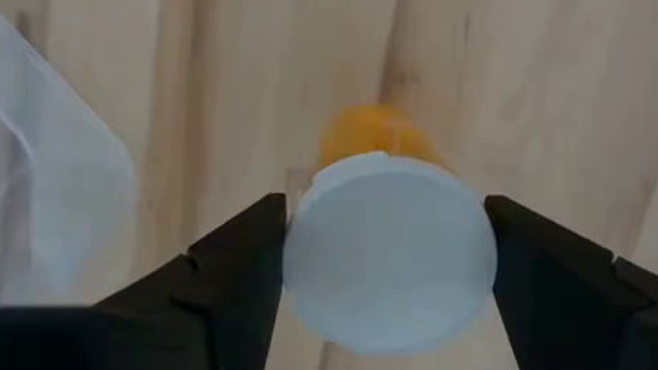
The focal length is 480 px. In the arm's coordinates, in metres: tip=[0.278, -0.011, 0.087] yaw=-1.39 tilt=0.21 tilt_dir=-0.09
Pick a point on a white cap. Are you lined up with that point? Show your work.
White cap: pixel (390, 251)
Going straight down, the gripper lands at: (390, 224)
Gap right in the image ≈ -0.002 m
Gap up in the image ≈ 0.000 m
Image right, in the arm's axes = (cos(yaw), sin(yaw)) = (cos(-1.39), sin(-1.39)) = (0.180, -0.984)
Image up, in the arm's axes = (-sin(yaw), cos(yaw)) = (0.984, 0.180)
Move = gap right * image right + gap up * image up = -0.002 * (0.180, -0.984) + 0.000 * (0.984, 0.180) = (0.000, 0.002) m
New position = tip + move = (0.278, -0.011) + (0.000, 0.002) = (0.278, -0.009) m
Distance to move = sqrt(0.000^2 + 0.002^2) = 0.002 m
Lined up (within 0.02 m)? 0.002 < 0.02, so yes
